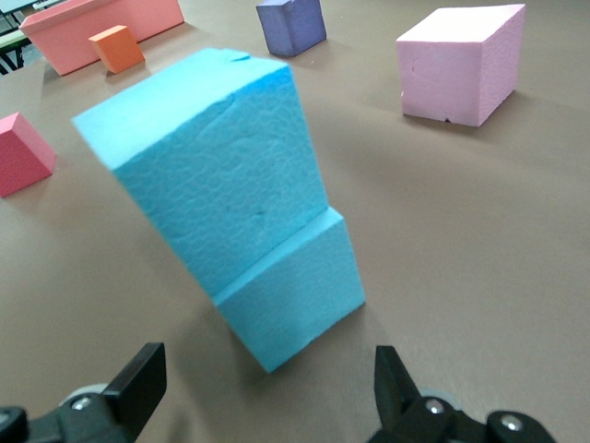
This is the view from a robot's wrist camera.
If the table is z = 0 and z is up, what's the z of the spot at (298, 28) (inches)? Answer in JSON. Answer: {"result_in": 1.2}
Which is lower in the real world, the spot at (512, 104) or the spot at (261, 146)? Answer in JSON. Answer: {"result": "spot at (512, 104)"}
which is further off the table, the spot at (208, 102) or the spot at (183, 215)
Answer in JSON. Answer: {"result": "spot at (208, 102)"}
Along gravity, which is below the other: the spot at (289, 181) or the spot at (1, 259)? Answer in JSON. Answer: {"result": "spot at (1, 259)"}
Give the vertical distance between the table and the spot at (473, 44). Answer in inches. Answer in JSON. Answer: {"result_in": 2.4}
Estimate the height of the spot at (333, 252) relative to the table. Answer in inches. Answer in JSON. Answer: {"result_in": 1.8}
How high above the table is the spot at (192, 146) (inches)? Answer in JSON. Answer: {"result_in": 4.6}
